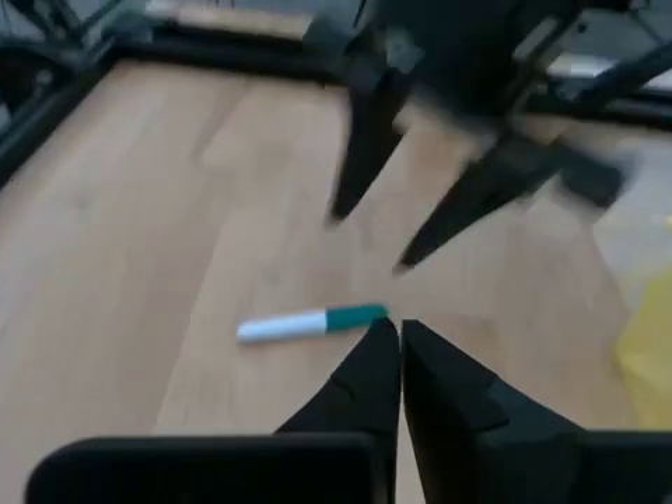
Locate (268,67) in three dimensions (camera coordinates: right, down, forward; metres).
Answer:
(-0.070, -0.192, 0.475)

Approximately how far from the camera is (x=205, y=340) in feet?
0.863

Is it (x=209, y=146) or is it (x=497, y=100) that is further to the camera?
(x=209, y=146)

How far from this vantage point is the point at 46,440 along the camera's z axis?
0.719ft

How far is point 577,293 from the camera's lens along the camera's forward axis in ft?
1.028

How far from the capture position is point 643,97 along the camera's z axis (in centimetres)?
50.3

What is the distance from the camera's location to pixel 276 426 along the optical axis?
0.769 feet

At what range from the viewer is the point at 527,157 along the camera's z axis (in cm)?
20.0

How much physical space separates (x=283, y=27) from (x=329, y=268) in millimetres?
379

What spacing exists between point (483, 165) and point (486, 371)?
0.153 meters

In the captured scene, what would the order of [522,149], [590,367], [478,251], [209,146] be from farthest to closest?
[209,146] → [478,251] → [590,367] → [522,149]

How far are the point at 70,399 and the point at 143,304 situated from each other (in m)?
0.065

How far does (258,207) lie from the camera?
344mm

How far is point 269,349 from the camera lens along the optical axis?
0.263 meters

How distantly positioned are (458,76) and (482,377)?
169 millimetres

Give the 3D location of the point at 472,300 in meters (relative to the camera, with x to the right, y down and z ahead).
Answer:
(0.092, 0.032, 0.300)

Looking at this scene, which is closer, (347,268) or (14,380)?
(14,380)
